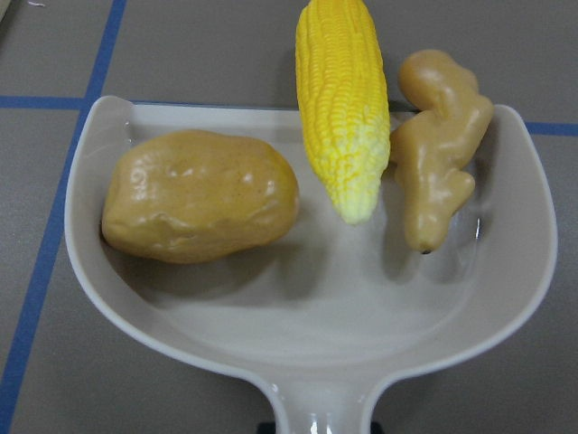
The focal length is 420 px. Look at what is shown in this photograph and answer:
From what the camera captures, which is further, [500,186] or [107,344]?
[500,186]

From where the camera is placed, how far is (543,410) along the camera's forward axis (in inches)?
8.10

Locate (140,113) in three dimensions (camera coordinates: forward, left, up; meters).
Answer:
(0.266, 0.094, 0.067)

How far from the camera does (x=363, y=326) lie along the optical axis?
0.714 ft

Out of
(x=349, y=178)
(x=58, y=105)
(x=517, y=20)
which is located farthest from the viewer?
(x=517, y=20)

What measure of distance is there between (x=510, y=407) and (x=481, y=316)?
0.153 feet

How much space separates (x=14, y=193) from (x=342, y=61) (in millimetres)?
199

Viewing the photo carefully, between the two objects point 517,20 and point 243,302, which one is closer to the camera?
point 243,302

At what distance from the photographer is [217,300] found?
220mm

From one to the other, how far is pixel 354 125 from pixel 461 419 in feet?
0.494

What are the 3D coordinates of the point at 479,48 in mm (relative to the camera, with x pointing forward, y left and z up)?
(308, -139, 126)

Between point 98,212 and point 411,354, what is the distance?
173 mm

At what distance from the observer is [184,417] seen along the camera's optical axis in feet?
0.647

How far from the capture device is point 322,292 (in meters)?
0.224

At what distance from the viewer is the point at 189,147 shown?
0.655 feet

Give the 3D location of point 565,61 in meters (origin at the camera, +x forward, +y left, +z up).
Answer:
(0.307, -0.203, 0.116)

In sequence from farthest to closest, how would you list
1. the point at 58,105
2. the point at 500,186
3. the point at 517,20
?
the point at 517,20
the point at 58,105
the point at 500,186

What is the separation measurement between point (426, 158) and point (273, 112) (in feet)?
0.349

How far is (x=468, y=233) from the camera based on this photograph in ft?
0.798

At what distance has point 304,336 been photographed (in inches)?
8.43

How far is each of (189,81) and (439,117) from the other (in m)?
0.163

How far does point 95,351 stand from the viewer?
20.8cm

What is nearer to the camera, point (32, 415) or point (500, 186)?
point (32, 415)
